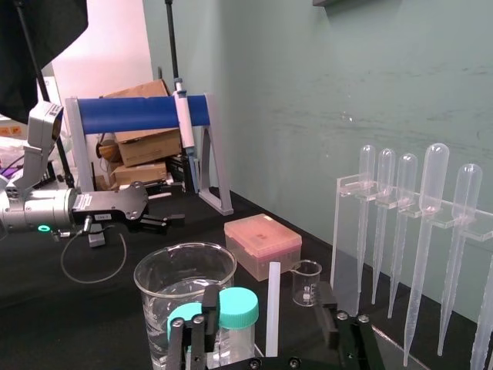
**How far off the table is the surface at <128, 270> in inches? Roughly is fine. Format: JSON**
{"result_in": 0}

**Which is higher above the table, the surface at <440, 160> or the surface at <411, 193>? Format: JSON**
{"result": "surface at <440, 160>"}

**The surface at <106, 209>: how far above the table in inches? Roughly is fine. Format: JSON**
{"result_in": 5}

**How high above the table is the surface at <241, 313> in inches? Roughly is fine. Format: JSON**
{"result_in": 5}

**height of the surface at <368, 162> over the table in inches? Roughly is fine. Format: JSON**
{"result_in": 8}

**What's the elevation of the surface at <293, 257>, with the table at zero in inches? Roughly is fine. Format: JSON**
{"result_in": 1}

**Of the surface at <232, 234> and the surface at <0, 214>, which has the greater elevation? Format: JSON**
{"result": "surface at <0, 214>"}

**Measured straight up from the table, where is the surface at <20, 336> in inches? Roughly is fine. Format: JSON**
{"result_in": 0}

